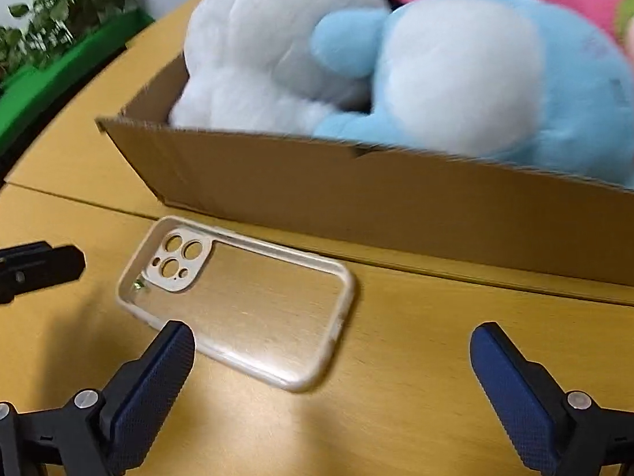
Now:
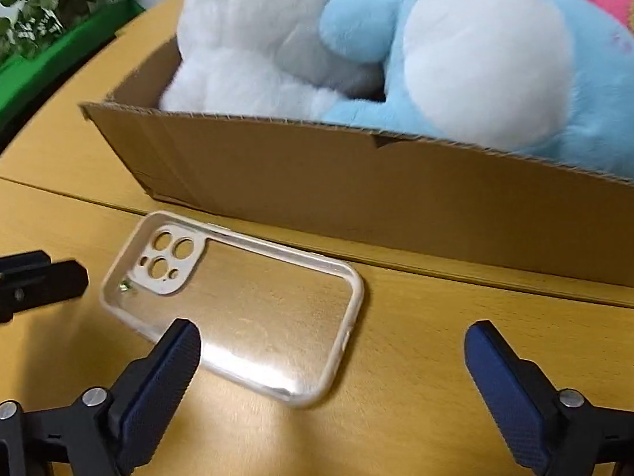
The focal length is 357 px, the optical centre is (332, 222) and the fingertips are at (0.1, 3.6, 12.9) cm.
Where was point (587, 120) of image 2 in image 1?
[560, 124]
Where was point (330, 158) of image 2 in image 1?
[317, 168]
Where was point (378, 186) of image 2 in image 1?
[362, 191]
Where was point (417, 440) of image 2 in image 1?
[405, 425]
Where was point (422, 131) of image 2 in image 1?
[400, 141]
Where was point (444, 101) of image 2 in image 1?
[422, 113]
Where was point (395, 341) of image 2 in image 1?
[386, 334]
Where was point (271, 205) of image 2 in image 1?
[271, 210]
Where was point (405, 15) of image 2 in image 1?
[389, 32]
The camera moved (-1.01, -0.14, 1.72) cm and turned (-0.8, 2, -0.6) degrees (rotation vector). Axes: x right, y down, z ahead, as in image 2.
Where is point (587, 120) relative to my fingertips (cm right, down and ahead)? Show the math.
In image 1: (560, 124)
Lens distortion: too large to triangulate
Estimated depth ≈ 12.1 cm
Right of the camera ≈ 11.1 cm
Down from the camera ≈ -4.4 cm
From the fingertips = (right, down, depth) − fingertips = (11.1, -4.4, 12.1) − (0.1, 3.6, 12.9) = (11.0, -8.0, -0.8) cm
Is that point where the fingertips would close? no
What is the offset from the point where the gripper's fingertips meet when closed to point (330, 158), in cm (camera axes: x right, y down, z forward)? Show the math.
In image 1: (317, 168)
Lens distortion: small
Without the rotation = (317, 168) rotated by (0.8, -2, 0.6) degrees = (305, 163)
Shift in x = 305 − 330 = -25 px
Pixels from centre = 305 − 332 = -27 px
Depth = (focal length × move right − pixels from centre × move ahead) / shift = (357 × (-1.01) − (-27) × 1.72) / (-25) = (-360.57 − (-46.44)) / (-25) = -314.13 / (-25) = 12.6 cm
Right of the camera = (x − centre x) × depth / focal length = (330 − 332) × 12.6 / 357 = -0.1 cm
Down from the camera = (y − centre y) × depth / focal length = (158 − 222) × 12.6 / 357 = -2.3 cm
From the fingertips = (right, down, depth) − fingertips = (-0.1, -2.3, 12.6) − (0.1, 3.6, 12.9) = (-0.2, -5.9, -0.3) cm
Is that point where the fingertips would close? no
